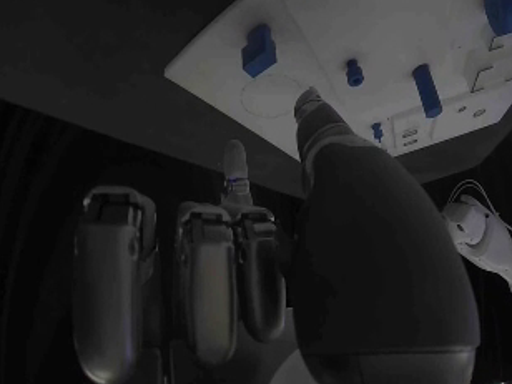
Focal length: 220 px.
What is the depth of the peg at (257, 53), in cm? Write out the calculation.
Actual size: about 3.1 cm
Opposite edges: (254, 24), (260, 72)
Apparent size = sqrt((260 - 254)^2 + (72 - 24)^2) = 48 px
Distance = focal length * actual size / apparent size = 220 * 3.1 / 48 = 14.2 cm
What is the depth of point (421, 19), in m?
0.128
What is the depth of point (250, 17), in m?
0.138
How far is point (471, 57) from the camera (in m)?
0.170
